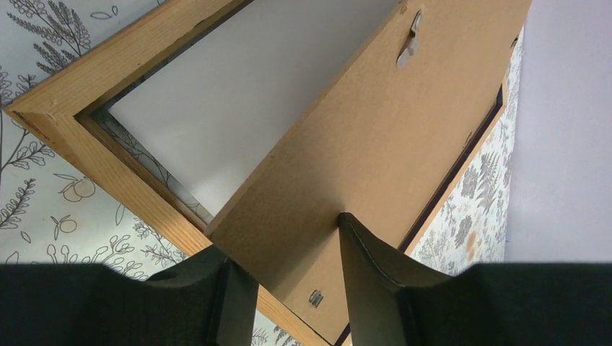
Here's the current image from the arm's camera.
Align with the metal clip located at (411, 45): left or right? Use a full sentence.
The side of the gripper that the metal clip located at (411, 45) is on is the right.
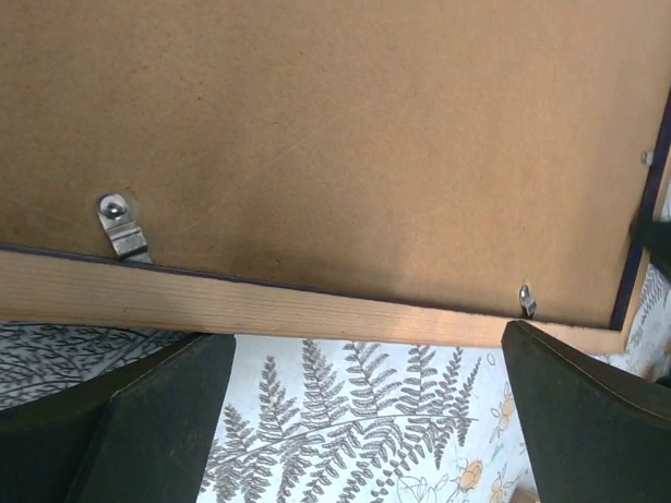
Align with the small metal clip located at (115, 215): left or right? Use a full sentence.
The side of the gripper that the small metal clip located at (115, 215) is on is the left.
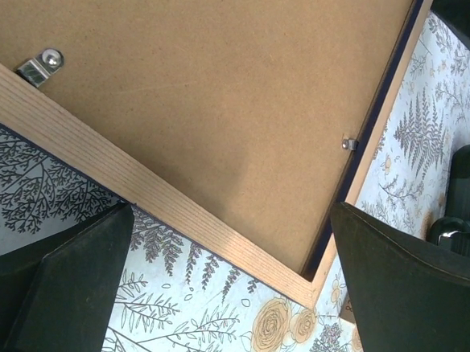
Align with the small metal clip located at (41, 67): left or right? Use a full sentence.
The side of the gripper that the small metal clip located at (41, 67) is on is the left.
